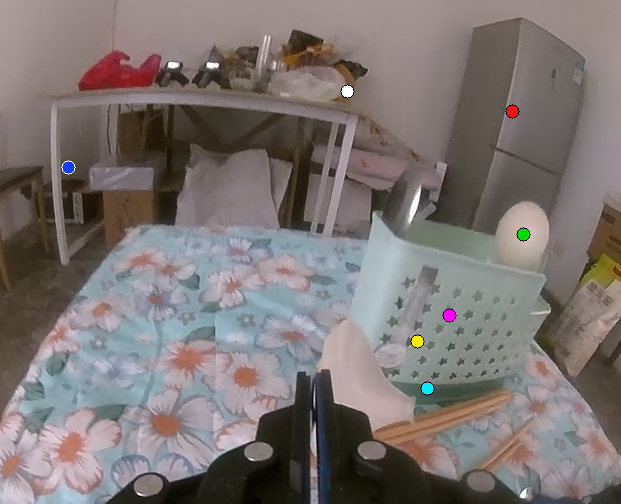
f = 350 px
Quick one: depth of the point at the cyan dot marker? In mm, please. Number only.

267

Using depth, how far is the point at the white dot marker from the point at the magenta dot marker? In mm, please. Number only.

1058

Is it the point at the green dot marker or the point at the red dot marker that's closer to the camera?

point at the green dot marker

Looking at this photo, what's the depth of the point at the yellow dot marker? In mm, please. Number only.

245

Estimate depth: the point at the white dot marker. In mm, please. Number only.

1105

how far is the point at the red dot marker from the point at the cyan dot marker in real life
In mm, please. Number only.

1956

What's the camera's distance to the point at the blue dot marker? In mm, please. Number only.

1752

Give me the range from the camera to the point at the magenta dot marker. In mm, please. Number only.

234

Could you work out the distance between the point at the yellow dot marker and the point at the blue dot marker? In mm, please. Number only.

2273

